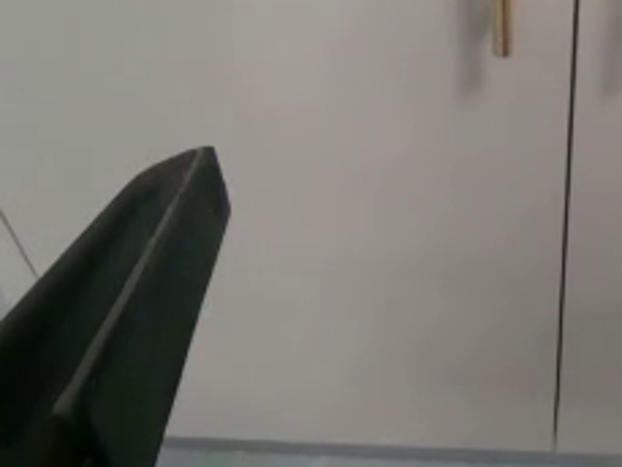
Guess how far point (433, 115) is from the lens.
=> Point (433, 115) appears at a camera distance of 23.2 in.
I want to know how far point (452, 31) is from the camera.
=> The image puts point (452, 31) at a depth of 21.5 in.
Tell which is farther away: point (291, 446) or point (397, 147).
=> As for point (291, 446) and point (397, 147), the farther away is point (291, 446).
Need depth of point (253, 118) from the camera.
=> In this image, the depth of point (253, 118) is roughly 24.8 in.
